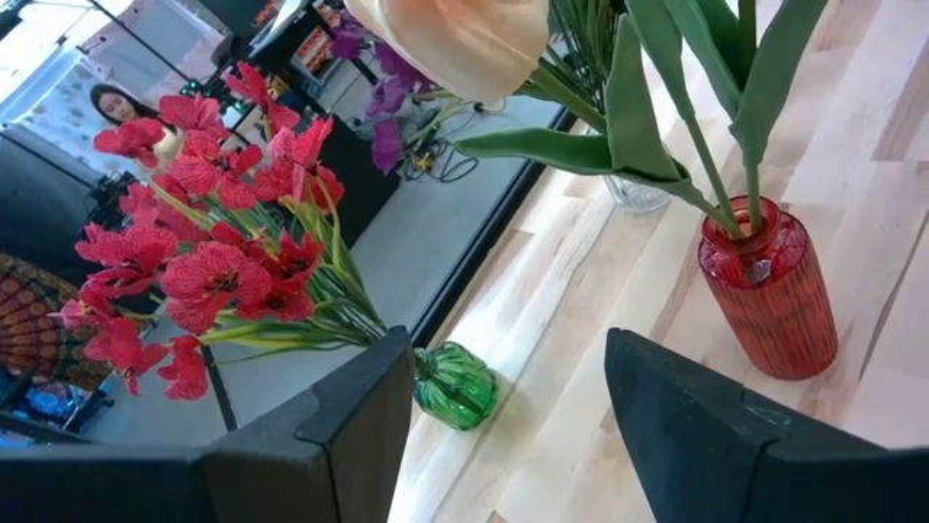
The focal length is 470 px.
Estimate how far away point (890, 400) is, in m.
0.260
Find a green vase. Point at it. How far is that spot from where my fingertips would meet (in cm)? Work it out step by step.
Where the fingertips would meet: at (512, 348), depth ≈ 11.0 cm
Green vase: at (456, 379), depth ≈ 41.0 cm
Ahead = object depth − fingertip depth = 41.0 − 11.0 = 30.0 cm
Right of the fingertips ≈ -2.1 cm
Down from the fingertips ≈ 8.0 cm
Distance = √(ahead² + right² + down²) = √(30.0² + (-2.1)² + 8.0²) = 31.1 cm
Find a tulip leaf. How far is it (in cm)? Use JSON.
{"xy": [786, 38], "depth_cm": 14.2}
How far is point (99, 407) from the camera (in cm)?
399.5
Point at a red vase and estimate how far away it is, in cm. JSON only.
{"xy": [762, 273], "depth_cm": 23.0}
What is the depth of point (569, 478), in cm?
34.7
